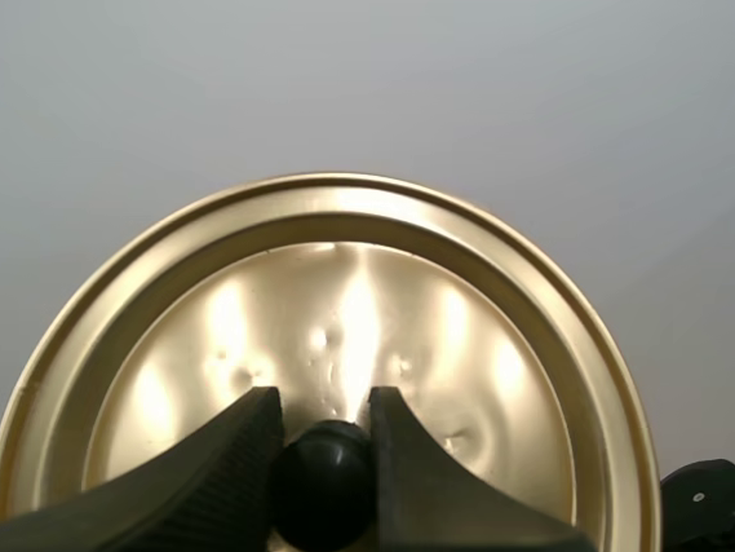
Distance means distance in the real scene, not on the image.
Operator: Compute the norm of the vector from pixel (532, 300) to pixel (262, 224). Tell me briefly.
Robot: The distance of pixel (532, 300) from pixel (262, 224) is about 8.0 centimetres.
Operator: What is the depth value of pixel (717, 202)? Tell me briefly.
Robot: Along the camera's viewing axis, pixel (717, 202) is 45.3 centimetres out.
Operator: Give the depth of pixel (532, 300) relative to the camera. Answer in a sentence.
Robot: Seen from the camera, pixel (532, 300) lies at a depth of 14.0 centimetres.
